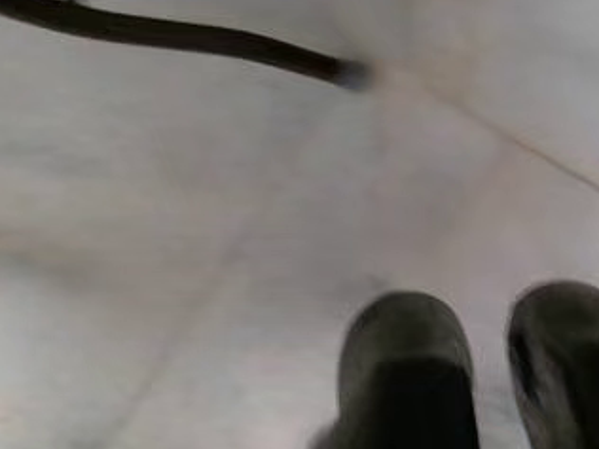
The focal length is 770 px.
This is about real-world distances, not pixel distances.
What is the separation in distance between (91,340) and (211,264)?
0.398 ft

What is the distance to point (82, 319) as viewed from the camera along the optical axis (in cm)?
68.5

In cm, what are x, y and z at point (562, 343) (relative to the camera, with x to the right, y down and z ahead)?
(2.7, 1.2, 7.6)

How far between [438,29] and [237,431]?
1.299ft

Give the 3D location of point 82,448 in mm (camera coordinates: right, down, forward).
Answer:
(-183, 192, 666)

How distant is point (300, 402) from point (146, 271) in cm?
17.5

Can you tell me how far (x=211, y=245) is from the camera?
682 millimetres

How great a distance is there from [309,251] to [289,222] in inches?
1.22

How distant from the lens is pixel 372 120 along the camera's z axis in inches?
26.99

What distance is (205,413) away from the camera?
0.658m

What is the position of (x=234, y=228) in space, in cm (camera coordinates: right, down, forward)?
(-5.5, 0.4, 68.3)

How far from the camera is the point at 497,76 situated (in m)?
0.681

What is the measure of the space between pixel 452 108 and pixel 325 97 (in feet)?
0.371

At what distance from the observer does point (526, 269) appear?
648mm

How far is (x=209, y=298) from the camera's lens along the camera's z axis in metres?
0.674

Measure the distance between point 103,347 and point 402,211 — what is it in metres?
0.284

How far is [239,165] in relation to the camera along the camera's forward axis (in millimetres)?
692

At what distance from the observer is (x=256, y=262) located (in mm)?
675
